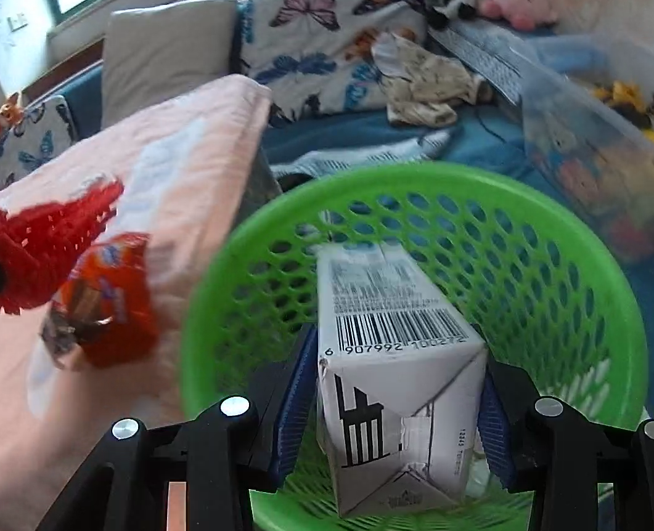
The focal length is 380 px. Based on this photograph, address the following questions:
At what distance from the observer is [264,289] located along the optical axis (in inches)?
10.91

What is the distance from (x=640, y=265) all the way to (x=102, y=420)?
0.711m

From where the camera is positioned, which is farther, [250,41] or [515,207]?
[250,41]

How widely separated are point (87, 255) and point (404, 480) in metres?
0.260

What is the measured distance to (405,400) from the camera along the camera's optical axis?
3.52 inches

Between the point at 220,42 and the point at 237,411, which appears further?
the point at 220,42

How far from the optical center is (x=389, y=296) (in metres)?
0.117

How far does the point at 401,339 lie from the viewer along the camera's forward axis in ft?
0.303

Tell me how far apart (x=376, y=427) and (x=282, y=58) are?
3.832 ft

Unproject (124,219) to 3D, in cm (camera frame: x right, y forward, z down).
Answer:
(-21.3, 35.4, -4.3)

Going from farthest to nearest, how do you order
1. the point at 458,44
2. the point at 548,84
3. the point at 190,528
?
the point at 458,44
the point at 548,84
the point at 190,528

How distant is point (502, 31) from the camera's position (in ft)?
2.545

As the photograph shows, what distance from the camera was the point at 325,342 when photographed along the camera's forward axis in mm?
96

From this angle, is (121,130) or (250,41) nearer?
(121,130)

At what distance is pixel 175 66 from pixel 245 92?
752 mm

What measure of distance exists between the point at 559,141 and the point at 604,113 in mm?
189

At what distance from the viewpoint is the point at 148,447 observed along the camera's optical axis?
0.071 meters

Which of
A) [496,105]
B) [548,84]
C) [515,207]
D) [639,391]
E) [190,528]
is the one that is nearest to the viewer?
[190,528]

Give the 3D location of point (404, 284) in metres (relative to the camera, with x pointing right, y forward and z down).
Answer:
(0.026, 0.126, 0.006)

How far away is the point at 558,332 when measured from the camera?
242mm

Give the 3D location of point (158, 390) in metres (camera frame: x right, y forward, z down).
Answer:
(-0.107, 0.211, 0.078)

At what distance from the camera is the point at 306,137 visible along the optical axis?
972mm

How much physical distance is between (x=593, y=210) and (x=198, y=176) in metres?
0.590
